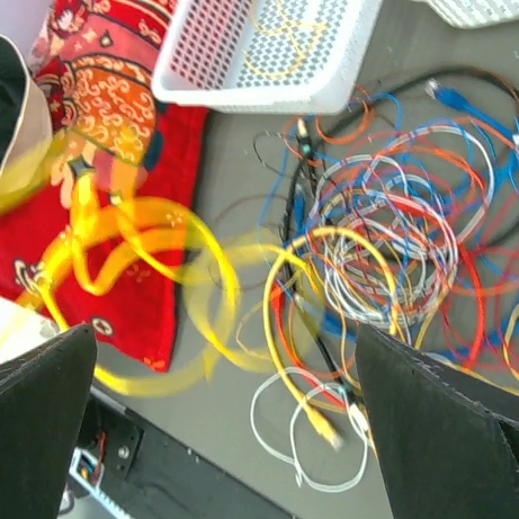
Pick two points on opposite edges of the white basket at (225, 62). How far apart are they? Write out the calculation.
Physical size ~ 25.1 cm
Edge pixels: (159, 56), (363, 56)
Size in the image = 363 - 159 = 204 px
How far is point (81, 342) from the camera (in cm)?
13.2
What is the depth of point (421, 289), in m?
0.409
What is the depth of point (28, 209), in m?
0.564
